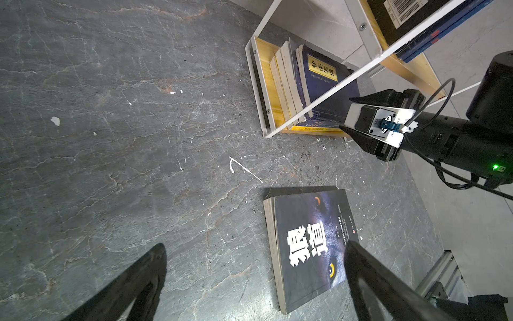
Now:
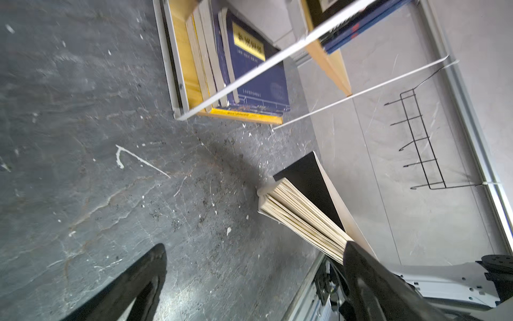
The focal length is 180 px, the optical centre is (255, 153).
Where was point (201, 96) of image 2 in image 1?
[283, 117]
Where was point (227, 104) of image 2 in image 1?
[304, 120]
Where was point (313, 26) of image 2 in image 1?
[388, 44]
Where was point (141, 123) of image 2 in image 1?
[242, 141]
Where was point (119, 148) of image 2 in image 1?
[231, 159]
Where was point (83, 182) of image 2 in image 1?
[213, 180]
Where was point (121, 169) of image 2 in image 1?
[232, 174]
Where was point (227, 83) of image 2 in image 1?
[304, 103]
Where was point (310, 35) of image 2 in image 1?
[384, 53]
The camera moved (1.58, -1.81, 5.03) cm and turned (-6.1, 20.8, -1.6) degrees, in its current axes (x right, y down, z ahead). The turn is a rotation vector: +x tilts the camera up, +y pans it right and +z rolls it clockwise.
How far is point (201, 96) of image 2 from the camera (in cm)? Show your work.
Match in image 1: (283, 117)
Lens distortion: small
Without the rotation = (283, 117) rotated by (6.1, -20.8, 1.6) degrees = (218, 96)
Shift in x = 218 - 201 = 17 px
Pixels from centre = 218 - 255 = -37 px
Depth = (focal length * move right - pixels from centre * move ahead) / shift = (180 * 1.58 - (-37) * 5.03) / 17 = (284.4 - (-186.11)) / 17 = 470.51 / 17 = 27.7 cm
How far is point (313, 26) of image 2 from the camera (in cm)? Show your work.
Match in image 1: (388, 44)
Lens distortion: small, but non-square pixels can throw off triangulation
Depth ≈ 17.5 cm
